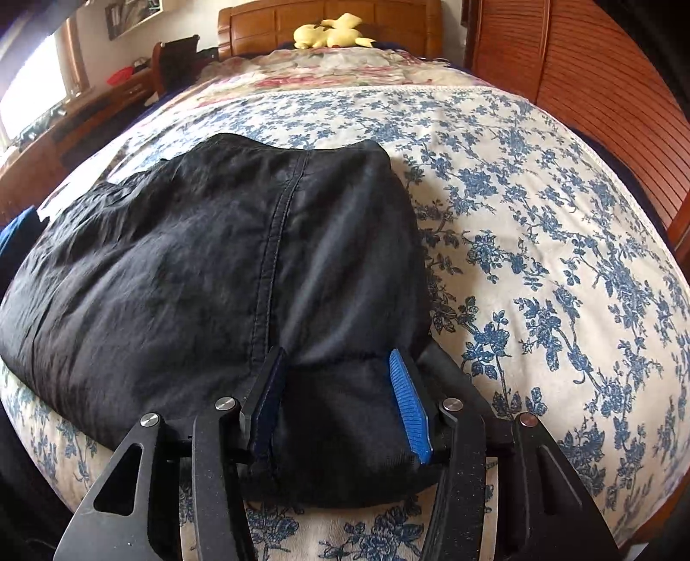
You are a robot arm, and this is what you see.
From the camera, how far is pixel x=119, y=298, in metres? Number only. 0.121
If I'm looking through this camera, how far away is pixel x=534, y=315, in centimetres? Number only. 15.0
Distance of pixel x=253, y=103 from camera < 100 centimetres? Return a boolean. true
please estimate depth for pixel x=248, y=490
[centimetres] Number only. 8.6
